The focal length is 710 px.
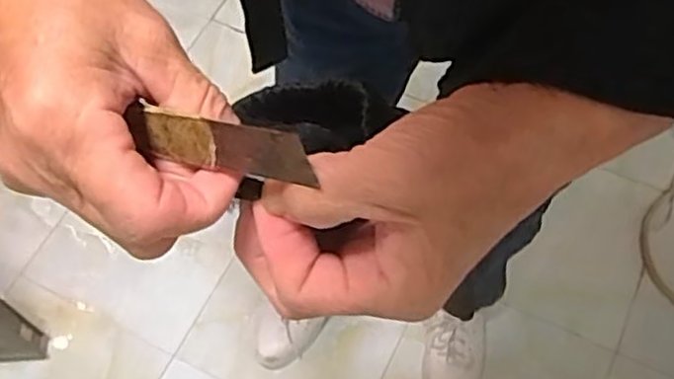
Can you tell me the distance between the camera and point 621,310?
1.070 metres

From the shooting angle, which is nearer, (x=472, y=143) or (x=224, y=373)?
(x=472, y=143)

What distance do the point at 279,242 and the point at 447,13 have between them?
123 millimetres

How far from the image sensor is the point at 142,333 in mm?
1093

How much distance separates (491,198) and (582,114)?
0.038m

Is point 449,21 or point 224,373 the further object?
point 224,373

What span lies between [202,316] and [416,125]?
3.089 feet

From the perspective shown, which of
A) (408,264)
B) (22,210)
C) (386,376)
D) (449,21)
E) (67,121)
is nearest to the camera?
(67,121)

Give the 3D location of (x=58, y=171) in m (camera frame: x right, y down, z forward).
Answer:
(-0.079, -0.005, 0.203)

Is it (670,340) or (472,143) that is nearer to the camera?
(472,143)

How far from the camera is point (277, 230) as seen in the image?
0.236m

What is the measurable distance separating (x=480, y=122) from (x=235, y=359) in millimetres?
922

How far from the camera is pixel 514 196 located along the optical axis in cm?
21.8

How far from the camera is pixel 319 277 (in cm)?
23.3

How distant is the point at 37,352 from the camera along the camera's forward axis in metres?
1.049

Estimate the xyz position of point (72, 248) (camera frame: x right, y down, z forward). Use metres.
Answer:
(-0.432, 0.096, 1.161)

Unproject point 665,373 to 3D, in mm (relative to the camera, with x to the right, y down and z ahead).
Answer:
(479, 269, 1035)

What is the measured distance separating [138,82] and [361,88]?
0.089 m

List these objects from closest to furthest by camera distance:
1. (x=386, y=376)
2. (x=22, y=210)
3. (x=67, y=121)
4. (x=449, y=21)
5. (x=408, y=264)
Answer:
(x=67, y=121), (x=408, y=264), (x=449, y=21), (x=386, y=376), (x=22, y=210)

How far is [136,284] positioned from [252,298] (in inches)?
7.58

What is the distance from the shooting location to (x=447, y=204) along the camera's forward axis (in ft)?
0.695

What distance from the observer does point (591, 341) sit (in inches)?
41.37

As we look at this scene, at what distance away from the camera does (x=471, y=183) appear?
0.211 m
